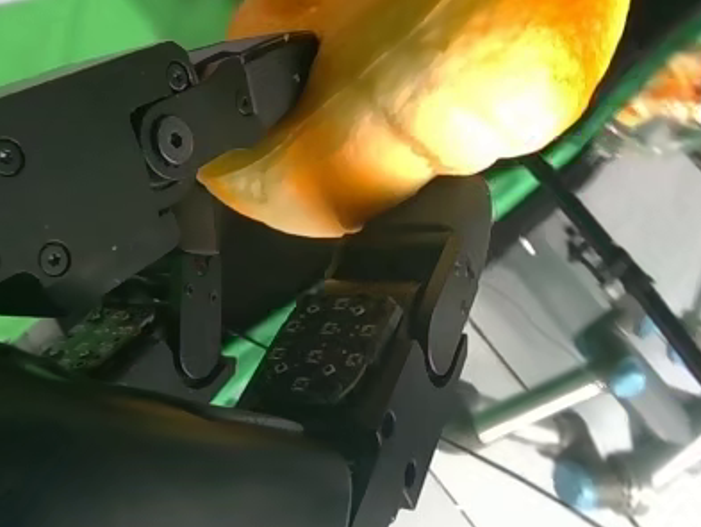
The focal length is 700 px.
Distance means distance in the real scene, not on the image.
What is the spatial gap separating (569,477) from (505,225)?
2.365 ft

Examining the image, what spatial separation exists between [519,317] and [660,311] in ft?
3.48

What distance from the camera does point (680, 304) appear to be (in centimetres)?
174.1

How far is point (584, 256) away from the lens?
1.43 metres

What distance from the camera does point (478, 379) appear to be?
1.86 m

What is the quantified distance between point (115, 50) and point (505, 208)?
0.77 meters

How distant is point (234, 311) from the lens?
2.740 feet

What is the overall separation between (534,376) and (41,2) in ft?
5.75

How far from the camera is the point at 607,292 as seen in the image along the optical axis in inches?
55.64

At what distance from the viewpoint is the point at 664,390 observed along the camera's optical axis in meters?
1.59

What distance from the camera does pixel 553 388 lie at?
138.7 centimetres

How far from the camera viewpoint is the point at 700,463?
5.213 ft

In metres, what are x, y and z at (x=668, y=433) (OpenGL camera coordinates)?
(0.735, -0.392, -1.572)

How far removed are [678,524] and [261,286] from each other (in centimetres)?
135.5

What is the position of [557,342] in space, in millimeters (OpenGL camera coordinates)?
(529, -201, -1754)

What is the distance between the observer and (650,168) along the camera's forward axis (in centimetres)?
185.0

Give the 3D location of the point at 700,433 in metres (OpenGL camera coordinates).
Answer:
(0.805, -0.390, -1.561)

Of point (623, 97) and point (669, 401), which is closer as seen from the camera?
point (623, 97)

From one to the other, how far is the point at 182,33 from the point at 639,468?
1.56m
